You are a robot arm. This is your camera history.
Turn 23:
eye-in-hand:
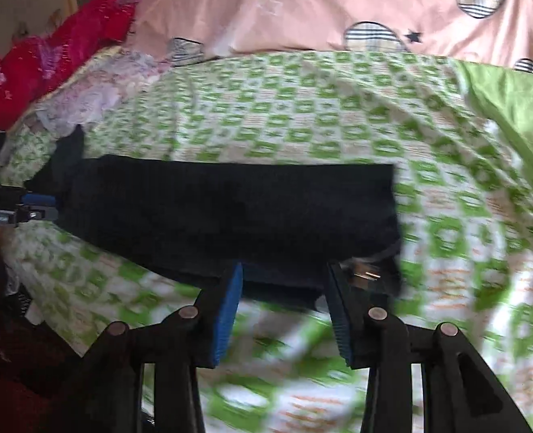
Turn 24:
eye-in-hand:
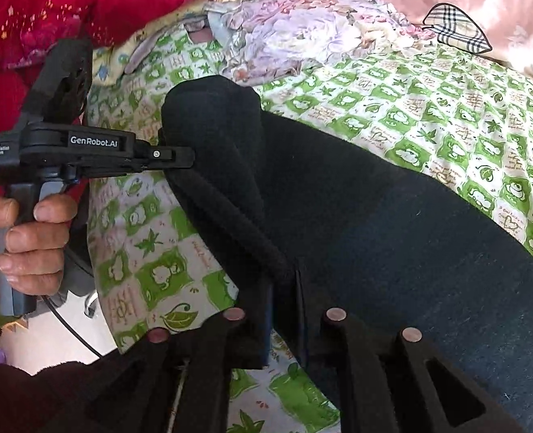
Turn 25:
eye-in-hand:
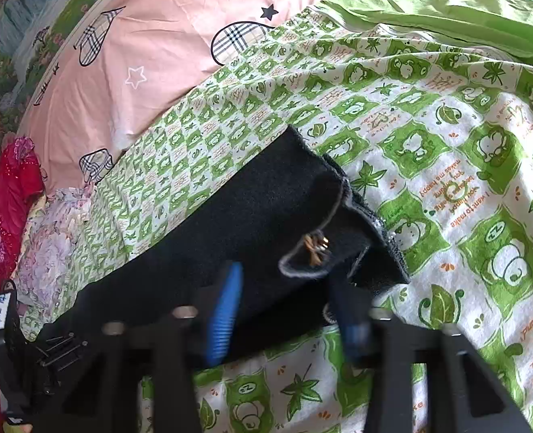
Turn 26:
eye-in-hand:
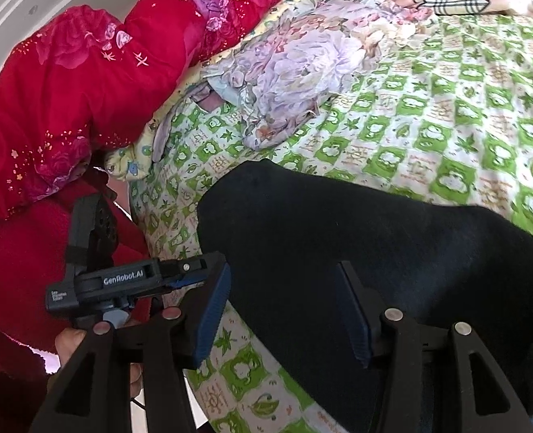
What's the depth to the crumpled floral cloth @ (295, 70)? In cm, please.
35.5cm
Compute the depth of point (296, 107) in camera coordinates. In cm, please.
36.3cm
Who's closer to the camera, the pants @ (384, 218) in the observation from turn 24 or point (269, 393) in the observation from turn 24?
point (269, 393) in the observation from turn 24
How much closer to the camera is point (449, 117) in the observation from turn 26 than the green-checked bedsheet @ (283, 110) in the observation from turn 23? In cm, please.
20.9cm
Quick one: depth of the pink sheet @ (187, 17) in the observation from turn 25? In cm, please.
42.4cm
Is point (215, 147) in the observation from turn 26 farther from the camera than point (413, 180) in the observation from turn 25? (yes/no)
yes
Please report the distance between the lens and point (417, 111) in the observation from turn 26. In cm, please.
22.9cm
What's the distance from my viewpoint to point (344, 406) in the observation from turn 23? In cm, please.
10.1cm
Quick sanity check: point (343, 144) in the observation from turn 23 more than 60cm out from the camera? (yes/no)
no
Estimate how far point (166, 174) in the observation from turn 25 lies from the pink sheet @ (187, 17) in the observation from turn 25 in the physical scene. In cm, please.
38.9cm
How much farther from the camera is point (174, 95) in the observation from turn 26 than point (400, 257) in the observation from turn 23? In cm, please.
26.3cm
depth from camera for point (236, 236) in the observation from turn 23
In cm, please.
20.8cm
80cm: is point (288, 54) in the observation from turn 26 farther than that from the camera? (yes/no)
no
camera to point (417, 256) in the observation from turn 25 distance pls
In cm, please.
10.5cm
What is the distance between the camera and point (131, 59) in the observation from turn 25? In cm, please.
45.2cm
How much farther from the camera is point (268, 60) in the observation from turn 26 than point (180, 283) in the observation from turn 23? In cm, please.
17.8cm
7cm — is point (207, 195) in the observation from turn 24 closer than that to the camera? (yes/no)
no
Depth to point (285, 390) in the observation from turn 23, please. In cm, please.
11.5cm
